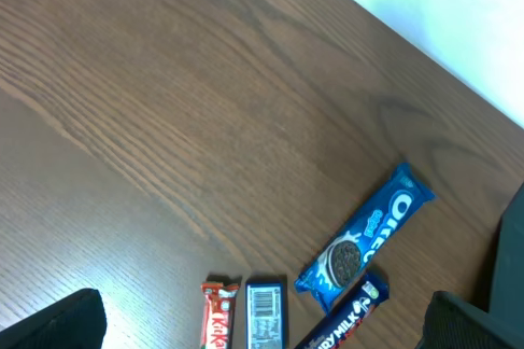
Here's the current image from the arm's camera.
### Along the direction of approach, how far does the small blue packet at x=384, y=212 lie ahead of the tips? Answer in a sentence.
In the gripper's forward direction, the gap from the tips to the small blue packet at x=384, y=212 measures 253 mm.

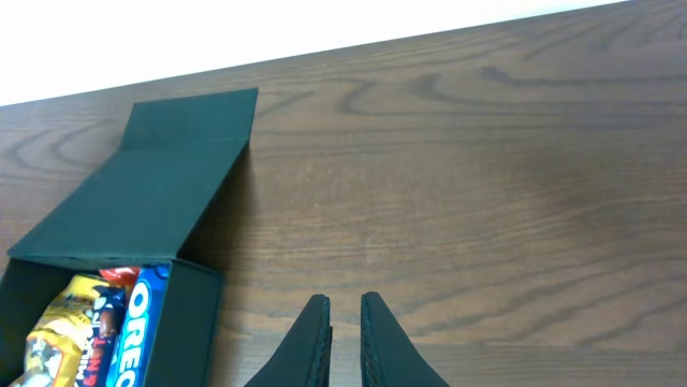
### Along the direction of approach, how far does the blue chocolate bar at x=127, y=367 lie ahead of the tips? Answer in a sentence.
In the gripper's forward direction, the gap from the tips to the blue chocolate bar at x=127, y=367 measures 121 mm.

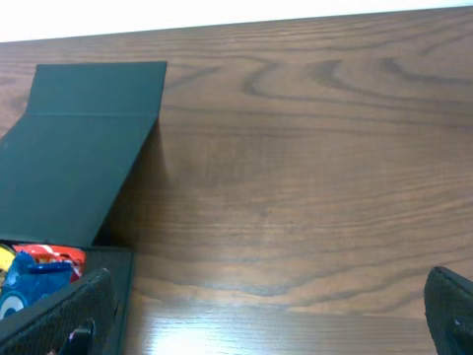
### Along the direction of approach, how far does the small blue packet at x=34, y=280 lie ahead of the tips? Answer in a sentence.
In the gripper's forward direction, the gap from the tips to the small blue packet at x=34, y=280 measures 137 mm.

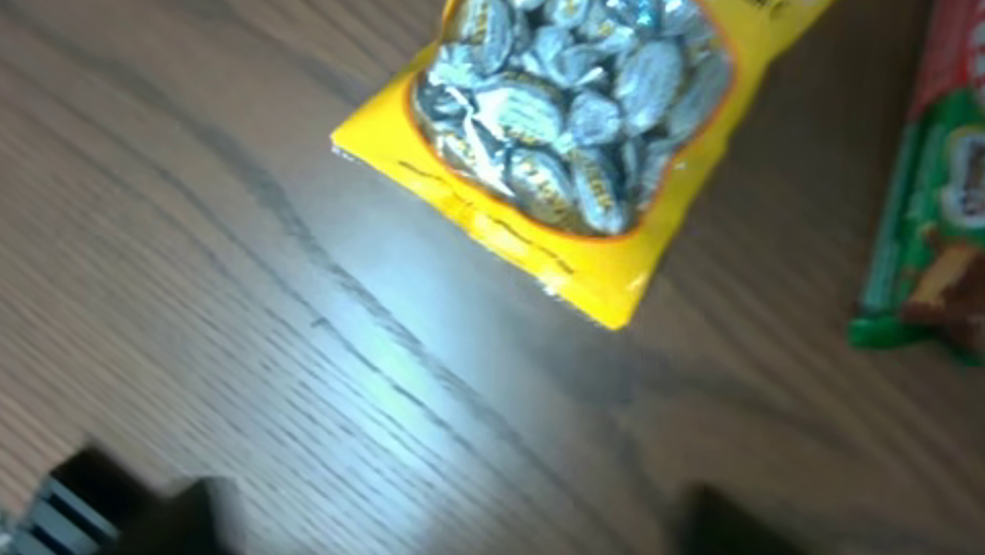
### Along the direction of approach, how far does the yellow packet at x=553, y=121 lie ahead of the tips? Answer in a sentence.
In the gripper's forward direction, the gap from the tips to the yellow packet at x=553, y=121 measures 126 mm.

